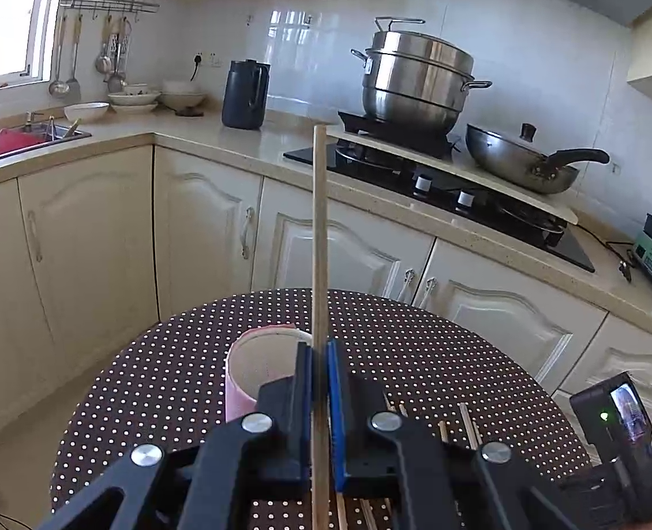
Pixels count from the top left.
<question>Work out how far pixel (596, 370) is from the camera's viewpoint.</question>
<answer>60.2 centimeters</answer>
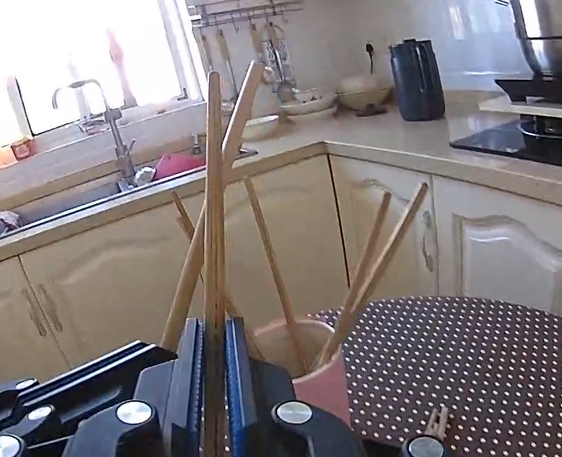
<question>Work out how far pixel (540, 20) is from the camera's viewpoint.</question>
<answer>62.7 centimeters</answer>
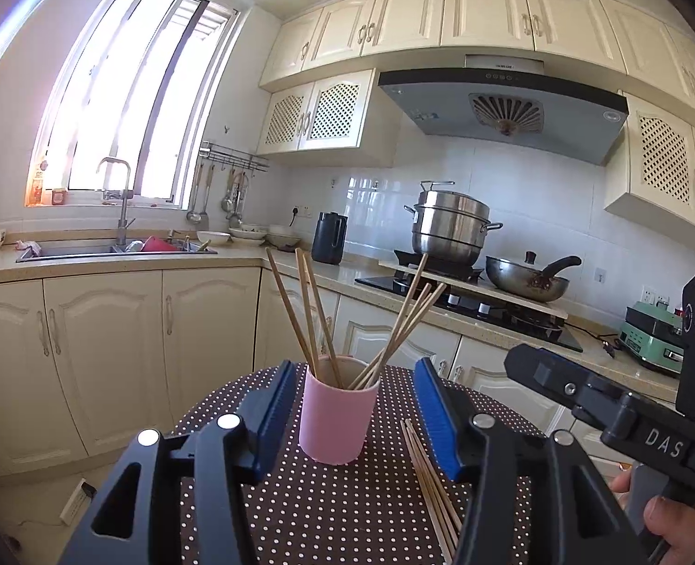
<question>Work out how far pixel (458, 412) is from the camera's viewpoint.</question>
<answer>7.6 centimeters</answer>
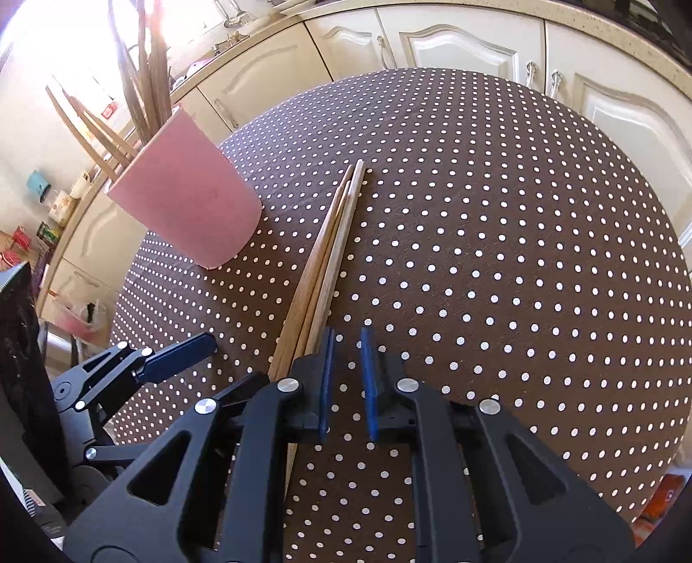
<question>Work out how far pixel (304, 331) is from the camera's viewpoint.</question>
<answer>13.6 centimeters</answer>
